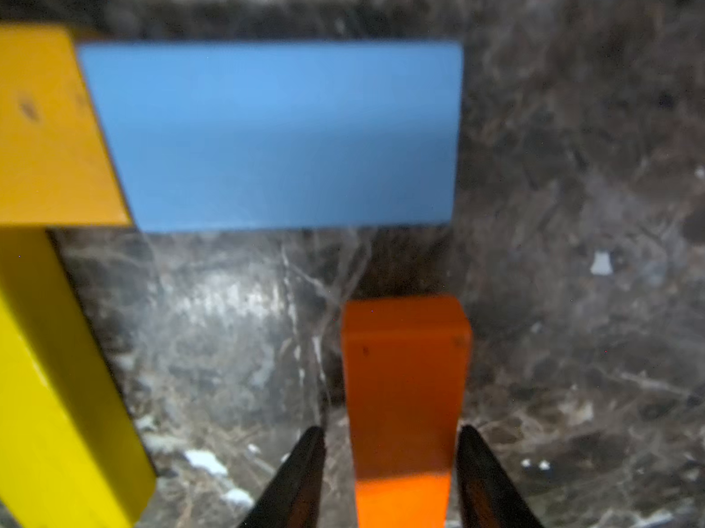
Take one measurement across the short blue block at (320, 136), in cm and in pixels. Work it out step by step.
True size ≈ 6.0 cm
Edge pixels: (105, 136), (457, 136)
Size in the image = 457 − 105 = 352 px
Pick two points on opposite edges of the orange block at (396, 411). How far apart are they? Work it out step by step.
True size ≈ 2.9 cm
Edge pixels: (348, 411), (460, 411)
Size in the image = 460 − 348 = 112 px
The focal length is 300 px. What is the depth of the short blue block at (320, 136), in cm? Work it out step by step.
Distance = focal length × true size / size in the image = 300 × 6.0 / 352 = 5.1 cm
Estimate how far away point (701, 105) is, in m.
0.068
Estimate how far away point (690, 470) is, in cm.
12.3
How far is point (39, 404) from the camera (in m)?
0.070
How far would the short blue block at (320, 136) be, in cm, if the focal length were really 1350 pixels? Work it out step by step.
Distance = focal length × true size / size in the image = 1350 × 6.0 / 352 = 23.0 cm
